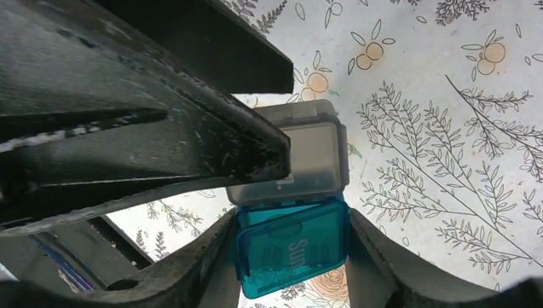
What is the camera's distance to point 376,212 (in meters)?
0.226

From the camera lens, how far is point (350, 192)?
0.229 metres

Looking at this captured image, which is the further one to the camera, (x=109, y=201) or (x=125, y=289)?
(x=109, y=201)

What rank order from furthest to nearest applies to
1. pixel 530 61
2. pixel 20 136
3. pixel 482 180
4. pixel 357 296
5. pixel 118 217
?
pixel 118 217 > pixel 482 180 > pixel 530 61 > pixel 357 296 > pixel 20 136

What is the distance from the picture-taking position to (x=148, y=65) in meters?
0.083

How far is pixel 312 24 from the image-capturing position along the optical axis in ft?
0.696

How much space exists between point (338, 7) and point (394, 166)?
96 millimetres

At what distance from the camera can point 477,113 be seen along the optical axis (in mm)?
192

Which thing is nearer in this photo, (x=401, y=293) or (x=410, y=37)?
(x=401, y=293)

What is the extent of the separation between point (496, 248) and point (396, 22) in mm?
142

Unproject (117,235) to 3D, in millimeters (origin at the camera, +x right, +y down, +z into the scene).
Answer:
(-127, 68, 311)

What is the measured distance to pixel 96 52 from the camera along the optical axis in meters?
0.080

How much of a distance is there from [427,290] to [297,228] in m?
0.057

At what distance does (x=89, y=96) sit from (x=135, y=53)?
1.6 centimetres

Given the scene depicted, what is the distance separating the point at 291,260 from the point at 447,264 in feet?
0.475

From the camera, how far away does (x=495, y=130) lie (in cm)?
19.1

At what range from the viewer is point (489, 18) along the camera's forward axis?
0.180 meters

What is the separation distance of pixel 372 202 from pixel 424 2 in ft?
0.380

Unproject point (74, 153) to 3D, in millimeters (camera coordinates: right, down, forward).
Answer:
(-49, 0, 96)

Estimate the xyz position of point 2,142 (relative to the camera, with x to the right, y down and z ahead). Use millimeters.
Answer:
(-61, -3, 88)

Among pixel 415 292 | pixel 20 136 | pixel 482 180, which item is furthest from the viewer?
pixel 482 180

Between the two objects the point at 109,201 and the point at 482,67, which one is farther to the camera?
the point at 482,67

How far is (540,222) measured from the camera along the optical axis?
0.193 metres
